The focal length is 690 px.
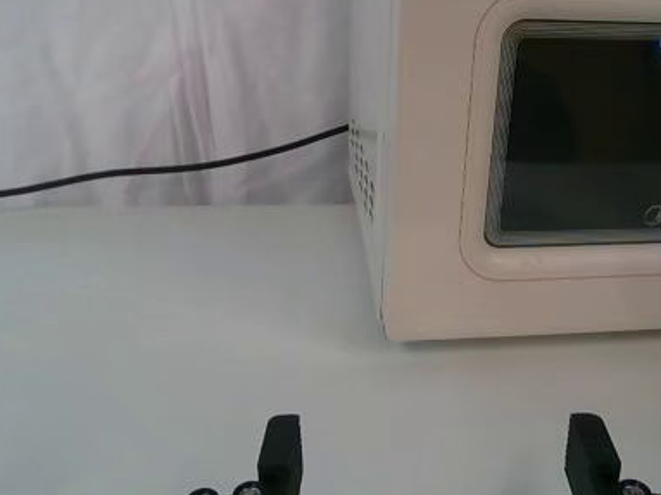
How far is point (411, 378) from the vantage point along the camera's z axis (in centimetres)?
40.1

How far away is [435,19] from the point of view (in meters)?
0.317

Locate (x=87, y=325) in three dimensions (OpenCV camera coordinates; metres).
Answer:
(-0.159, 0.050, 0.472)

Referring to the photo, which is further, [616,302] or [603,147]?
[616,302]

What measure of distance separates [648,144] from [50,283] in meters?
0.420

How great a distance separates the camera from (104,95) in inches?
26.10

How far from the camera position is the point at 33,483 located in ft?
1.127

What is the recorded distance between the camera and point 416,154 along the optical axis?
34.9 cm

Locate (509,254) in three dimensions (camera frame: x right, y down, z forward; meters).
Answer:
(0.102, 0.004, 0.382)

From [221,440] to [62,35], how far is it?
44.5cm

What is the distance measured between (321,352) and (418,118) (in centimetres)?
16.5

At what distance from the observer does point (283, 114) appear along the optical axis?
0.675 m

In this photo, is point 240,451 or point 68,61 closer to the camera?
point 240,451

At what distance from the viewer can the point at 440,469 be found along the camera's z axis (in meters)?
0.336

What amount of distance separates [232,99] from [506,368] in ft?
1.298

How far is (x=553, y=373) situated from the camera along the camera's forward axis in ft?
1.302

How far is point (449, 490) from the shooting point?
325 mm

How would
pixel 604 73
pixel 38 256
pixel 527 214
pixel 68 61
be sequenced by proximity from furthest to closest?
pixel 68 61
pixel 38 256
pixel 527 214
pixel 604 73

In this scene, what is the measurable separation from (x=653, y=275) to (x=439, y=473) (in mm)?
175

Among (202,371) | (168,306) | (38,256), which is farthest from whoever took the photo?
(38,256)

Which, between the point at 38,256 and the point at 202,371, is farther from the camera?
the point at 38,256

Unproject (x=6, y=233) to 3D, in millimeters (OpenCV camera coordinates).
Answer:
(-273, -13, 605)

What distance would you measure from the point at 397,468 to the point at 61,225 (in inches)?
16.23
